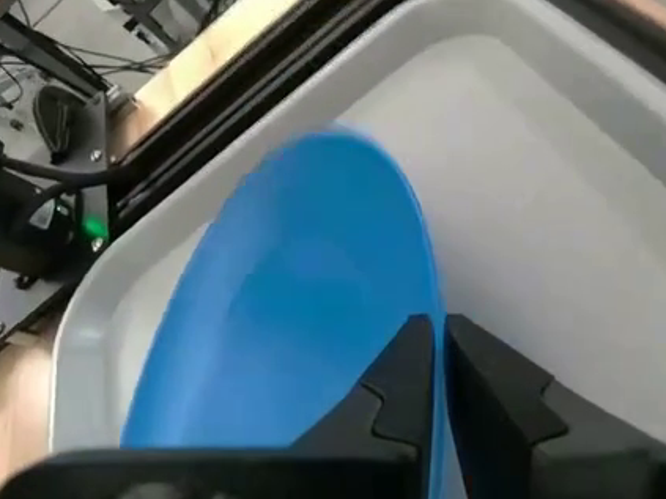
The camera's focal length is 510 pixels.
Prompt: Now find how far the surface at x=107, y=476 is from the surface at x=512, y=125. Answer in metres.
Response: ~0.225 m

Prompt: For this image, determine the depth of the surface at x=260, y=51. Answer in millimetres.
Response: Estimated at 350 mm.

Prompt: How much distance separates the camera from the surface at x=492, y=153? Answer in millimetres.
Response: Close to 226 mm.

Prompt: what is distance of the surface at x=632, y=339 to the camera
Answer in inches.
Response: 6.3 in.

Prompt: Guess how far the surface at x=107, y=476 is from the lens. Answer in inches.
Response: It's about 1.4 in away.

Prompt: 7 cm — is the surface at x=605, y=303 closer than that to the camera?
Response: no

